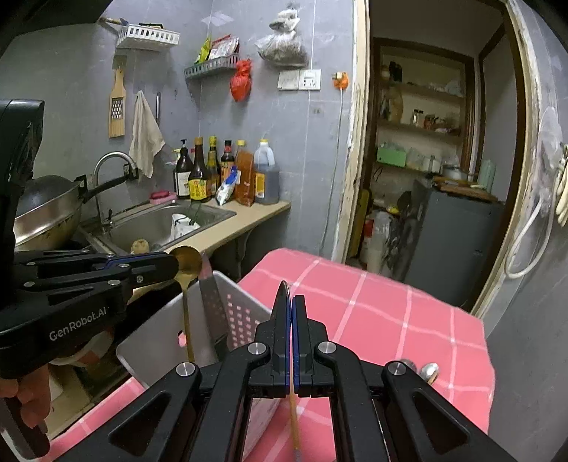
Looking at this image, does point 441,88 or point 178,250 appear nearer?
point 178,250

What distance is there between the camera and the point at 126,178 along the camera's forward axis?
747mm

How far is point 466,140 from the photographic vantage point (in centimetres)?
130.0

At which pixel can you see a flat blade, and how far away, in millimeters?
[213, 309], 191 millimeters

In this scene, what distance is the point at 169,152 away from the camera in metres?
0.912

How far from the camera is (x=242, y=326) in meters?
0.199

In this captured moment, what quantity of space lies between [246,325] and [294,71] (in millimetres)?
869

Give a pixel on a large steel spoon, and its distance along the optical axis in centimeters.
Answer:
[294,417], 19.7 centimeters

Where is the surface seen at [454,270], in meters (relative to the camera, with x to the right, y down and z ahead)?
(0.932, 0.204, 0.981)

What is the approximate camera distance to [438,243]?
98.8cm

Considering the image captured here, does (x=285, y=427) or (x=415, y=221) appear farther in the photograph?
(x=415, y=221)

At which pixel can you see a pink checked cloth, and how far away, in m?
(377, 309), 0.358 m

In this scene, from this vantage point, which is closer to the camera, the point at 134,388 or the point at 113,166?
the point at 134,388

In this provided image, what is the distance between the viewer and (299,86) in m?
0.733

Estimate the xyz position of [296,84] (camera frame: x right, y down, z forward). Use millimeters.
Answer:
(46, -552, 735)

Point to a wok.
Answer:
(46, 212)

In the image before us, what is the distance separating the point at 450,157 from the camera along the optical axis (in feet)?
4.895

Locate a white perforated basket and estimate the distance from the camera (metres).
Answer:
[247,302], 0.186 metres

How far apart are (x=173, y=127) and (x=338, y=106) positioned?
0.719m

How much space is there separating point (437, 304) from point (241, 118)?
963 millimetres

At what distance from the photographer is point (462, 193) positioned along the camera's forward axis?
90.5cm

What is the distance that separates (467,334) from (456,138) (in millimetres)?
1904
